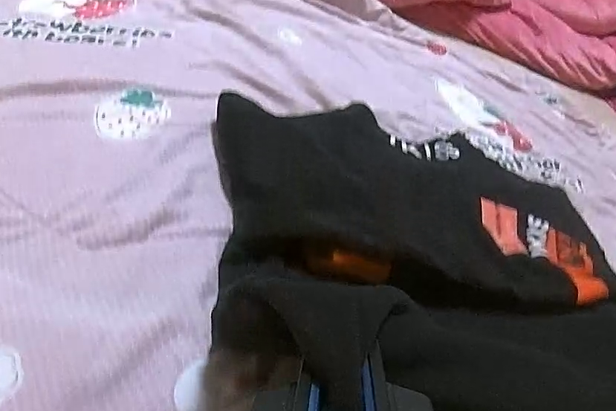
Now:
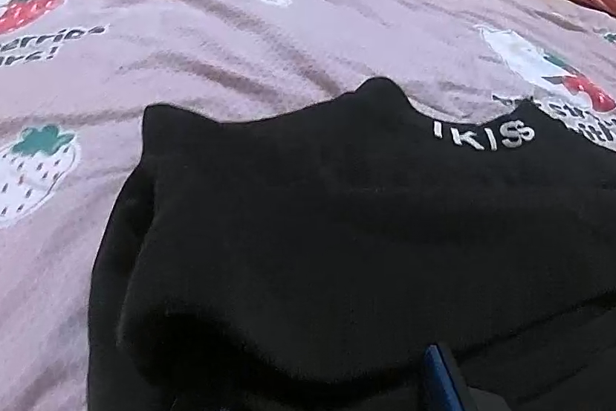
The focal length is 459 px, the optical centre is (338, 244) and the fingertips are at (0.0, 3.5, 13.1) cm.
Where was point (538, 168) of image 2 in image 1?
[460, 177]
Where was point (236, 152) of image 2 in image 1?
[276, 127]
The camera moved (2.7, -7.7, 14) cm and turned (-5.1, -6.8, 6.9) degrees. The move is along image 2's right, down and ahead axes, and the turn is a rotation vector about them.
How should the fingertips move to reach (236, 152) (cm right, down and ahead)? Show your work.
Match in image 1: (276, 127)
Lens distortion: small
With the camera's turn undone = (276, 127) rotated by (5.1, 6.8, -6.9) degrees = (314, 89)
Shift in x = 314 - 236 = 78 px
Pixels from centre = 314 - 338 = -24 px
Depth = (focal length · move right - pixels from centre · move ahead) / shift = (459 · 2.7 - (-24) · 14) / 78 = (1239.3 - (-336)) / 78 = 1575.3 / 78 = 20.2 cm
Right of the camera ≈ -4.7 cm
Down from the camera ≈ -4.2 cm
From the fingertips = (right, down, depth) - fingertips = (-4.7, -4.2, 20.2) - (0.0, 3.5, 13.1) = (-4.7, -7.7, 7.1) cm
Is that point where the fingertips would close? no
